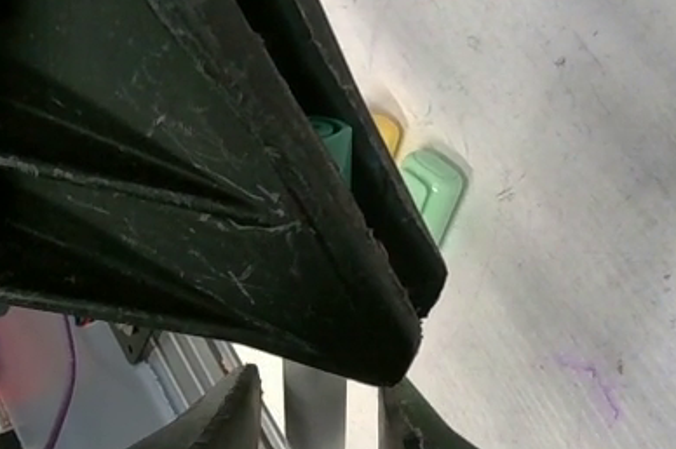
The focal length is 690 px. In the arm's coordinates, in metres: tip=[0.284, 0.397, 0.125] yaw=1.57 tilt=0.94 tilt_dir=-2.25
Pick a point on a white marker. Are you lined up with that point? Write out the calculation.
White marker: pixel (314, 394)
Where the gripper would land, going straight down: (568, 279)
Error right in the picture ~ 0.009 m (measured in the arm's xy plane; from this camera angle, the point appears left of the landing spot)
Error up in the picture ~ 0.003 m
Picture right, in the arm's axes = (cos(yaw), sin(yaw)) = (cos(1.57), sin(1.57)) = (0.001, 1.000)
Picture up, in the arm's axes = (-sin(yaw), cos(yaw)) = (-1.000, 0.001)
Move = error right * picture right + error up * picture up = 0.009 * (0.001, 1.000) + 0.003 * (-1.000, 0.001) = (-0.003, 0.009) m
New position = tip + move = (0.284, 0.397) + (-0.003, 0.009) = (0.281, 0.406) m
Distance to move = sqrt((-0.003)**2 + 0.009**2) = 0.009 m
Lined up (within 0.02 m)? 0.009 < 0.02, so yes
